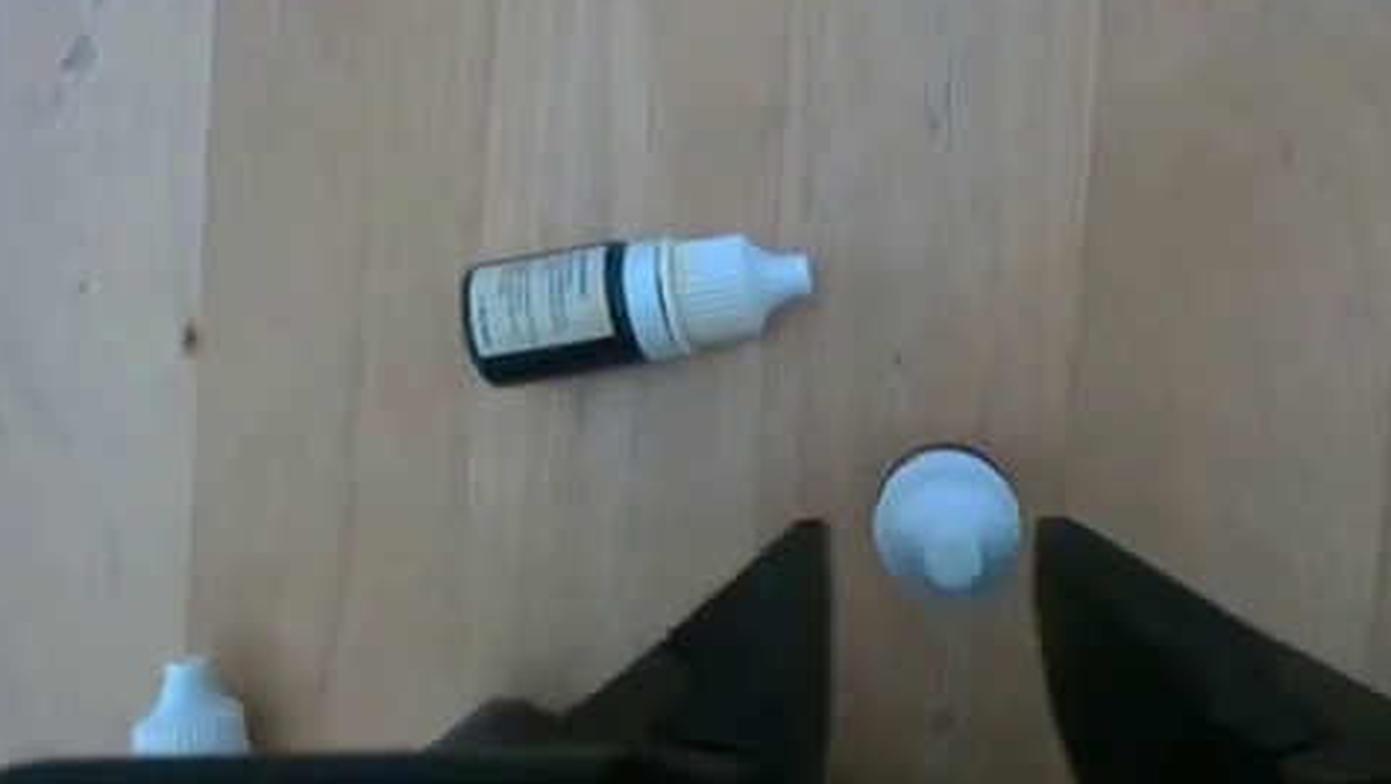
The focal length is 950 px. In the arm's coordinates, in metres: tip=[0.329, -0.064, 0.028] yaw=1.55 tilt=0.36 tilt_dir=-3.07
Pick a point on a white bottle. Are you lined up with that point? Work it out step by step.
White bottle: at (943, 521)
Where the gripper would land: (926, 551)
Error right in the picture ≈ 0.001 m
Error up in the picture ≈ 0.004 m
Picture right, in the arm's axes = (cos(yaw), sin(yaw)) = (cos(1.55), sin(1.55)) = (0.021, 1.000)
Picture up, in the arm's axes = (-sin(yaw), cos(yaw)) = (-1.000, 0.021)
Move = error right · picture right + error up · picture up = 0.001 · (0.021, 1.000) + 0.004 · (-1.000, 0.021) = (-0.004, 0.001) m
Target = tip + move = (0.329, -0.064) + (-0.004, 0.001) = (0.325, -0.063) m
Length of the move = √((-0.004)² + 0.001²) = 0.004 m
Lined up (within 0.02 m)? 0.004 < 0.02, so yes
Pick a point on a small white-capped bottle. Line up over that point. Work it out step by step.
Small white-capped bottle: at (611, 303)
Where the gripper would land: (926, 551)
Error right in the picture ≈ -0.041 m
Error up in the picture ≈ 0.030 m
Picture right, in the arm's axes = (cos(yaw), sin(yaw)) = (cos(1.55), sin(1.55)) = (0.021, 1.000)
Picture up, in the arm's axes = (-sin(yaw), cos(yaw)) = (-1.000, 0.021)
Move = error right · picture right + error up · picture up = -0.041 · (0.021, 1.000) + 0.030 · (-1.000, 0.021) = (-0.031, -0.040) m
Target = tip + move = (0.329, -0.064) + (-0.031, -0.040) = (0.298, -0.104) m
Length of the move = √((-0.031)² + (-0.040)²) = 0.051 m
Already lined up (within 0.02 m)? 0.051 ≥ 0.02, so no
